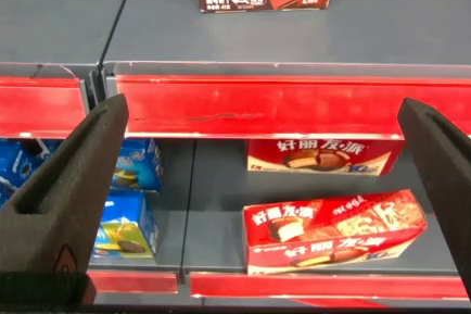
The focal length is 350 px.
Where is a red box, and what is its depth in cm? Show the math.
Position in the image: (342, 230)
Edges: (247, 241), (426, 222)
Size in the image = √((426 − 247)² + (241 − 222)²) = 180 px
Physical size ≈ 22.6 cm
Depth = focal length × physical size ÷ size in the image = 350 × 22.6 ÷ 180 = 43.9 cm
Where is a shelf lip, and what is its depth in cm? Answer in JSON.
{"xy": [212, 285], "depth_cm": 51.6}
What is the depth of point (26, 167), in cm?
50.0
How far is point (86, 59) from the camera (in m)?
0.217
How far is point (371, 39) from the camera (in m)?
0.230
